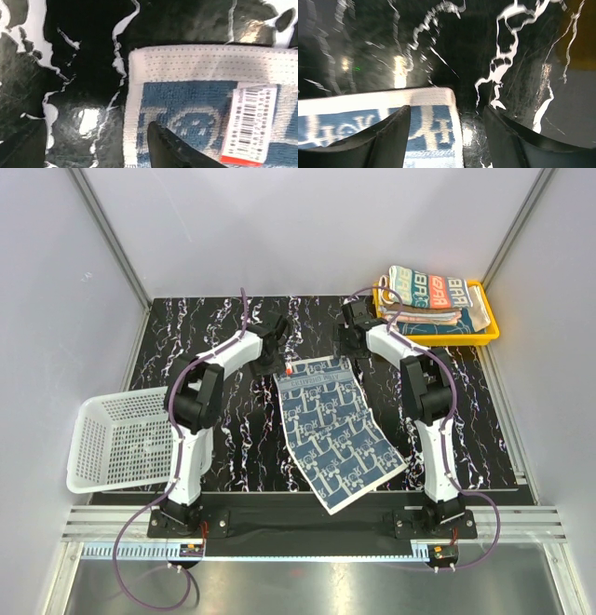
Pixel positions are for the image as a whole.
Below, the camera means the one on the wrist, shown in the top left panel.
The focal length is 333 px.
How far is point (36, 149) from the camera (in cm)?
13.0
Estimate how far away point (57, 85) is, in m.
0.143
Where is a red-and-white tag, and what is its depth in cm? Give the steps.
Position in the image: (248, 124)
Endpoints: (241, 164), (257, 84)
Size in pixels = sqrt((257 - 241)^2 + (164 - 84)^2) = 82 px
True size: about 3.6 cm
Depth = focal length * true size / size in pixels = 333 * 3.6 / 82 = 14.6 cm
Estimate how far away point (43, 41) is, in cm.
13.3
